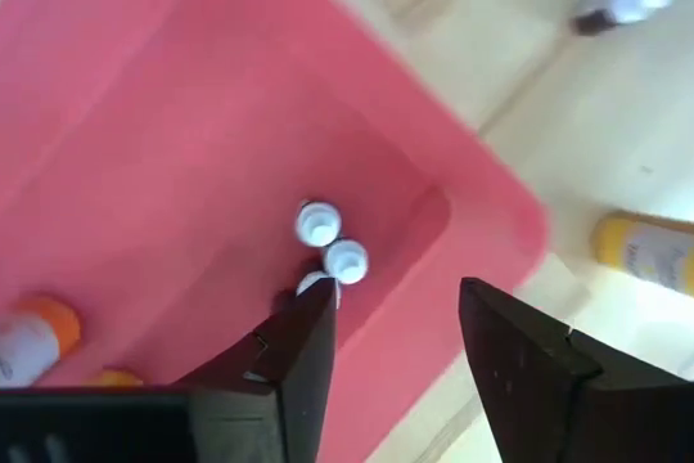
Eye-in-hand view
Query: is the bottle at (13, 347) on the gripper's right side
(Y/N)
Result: N
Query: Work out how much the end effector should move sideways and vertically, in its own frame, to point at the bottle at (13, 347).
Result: left by 15.0 centimetres; down by 4.4 centimetres
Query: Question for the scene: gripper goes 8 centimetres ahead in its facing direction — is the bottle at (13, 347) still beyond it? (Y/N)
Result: N
